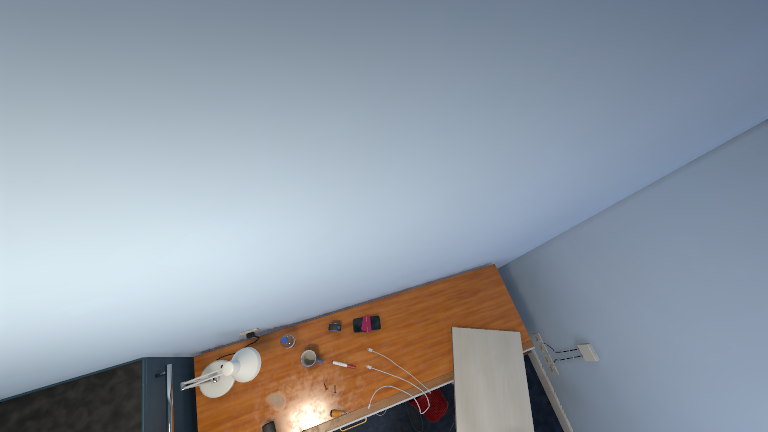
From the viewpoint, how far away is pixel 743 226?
3.464 ft

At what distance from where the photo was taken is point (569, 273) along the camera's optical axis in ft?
6.02

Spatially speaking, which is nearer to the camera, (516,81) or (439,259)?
(516,81)

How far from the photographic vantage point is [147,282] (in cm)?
59.7

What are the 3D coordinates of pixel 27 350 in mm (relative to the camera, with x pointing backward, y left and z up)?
(-733, 897, -338)

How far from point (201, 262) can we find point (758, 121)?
1672mm

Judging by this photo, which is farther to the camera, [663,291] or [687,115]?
[663,291]

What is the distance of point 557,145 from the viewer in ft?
2.04

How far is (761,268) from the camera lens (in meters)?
1.04

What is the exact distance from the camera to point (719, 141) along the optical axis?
3.335 feet

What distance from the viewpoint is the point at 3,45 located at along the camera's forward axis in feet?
0.65

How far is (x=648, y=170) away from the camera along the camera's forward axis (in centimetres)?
107.2

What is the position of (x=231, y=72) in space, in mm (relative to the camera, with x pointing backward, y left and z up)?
(-262, 137, 129)

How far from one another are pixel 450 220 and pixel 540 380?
221.2 centimetres

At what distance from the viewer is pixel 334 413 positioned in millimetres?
1470

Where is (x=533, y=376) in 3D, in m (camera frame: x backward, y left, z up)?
(-2.328, -1.195, -1.283)

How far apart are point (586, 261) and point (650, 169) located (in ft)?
2.61

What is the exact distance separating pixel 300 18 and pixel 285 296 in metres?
0.99

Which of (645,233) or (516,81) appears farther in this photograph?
(645,233)

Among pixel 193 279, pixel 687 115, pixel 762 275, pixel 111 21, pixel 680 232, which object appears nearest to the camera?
pixel 111 21

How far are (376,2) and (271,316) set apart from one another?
134.2 centimetres

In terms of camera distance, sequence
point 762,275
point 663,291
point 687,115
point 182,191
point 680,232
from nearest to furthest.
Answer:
point 182,191
point 687,115
point 762,275
point 680,232
point 663,291

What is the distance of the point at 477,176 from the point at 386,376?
54.49 inches
